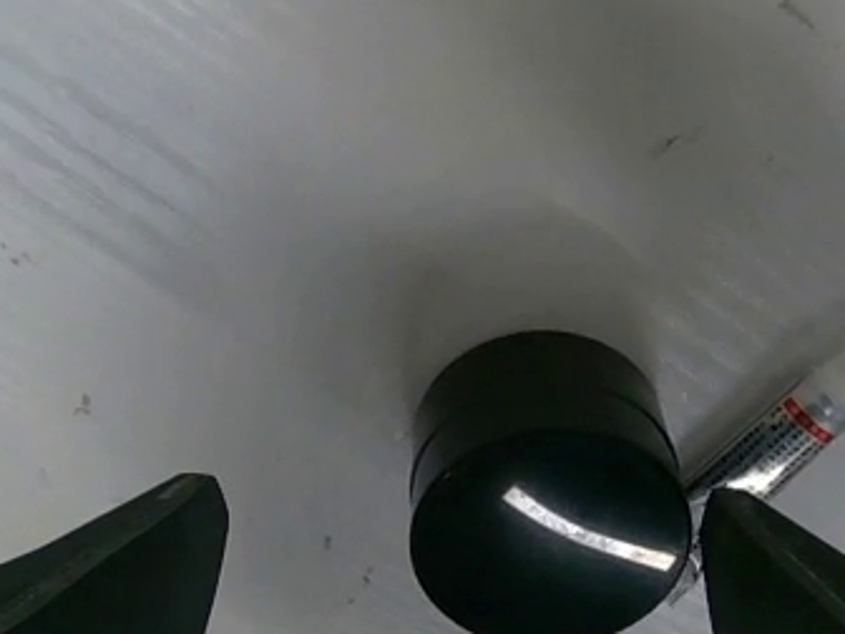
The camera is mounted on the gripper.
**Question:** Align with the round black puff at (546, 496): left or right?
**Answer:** Right.

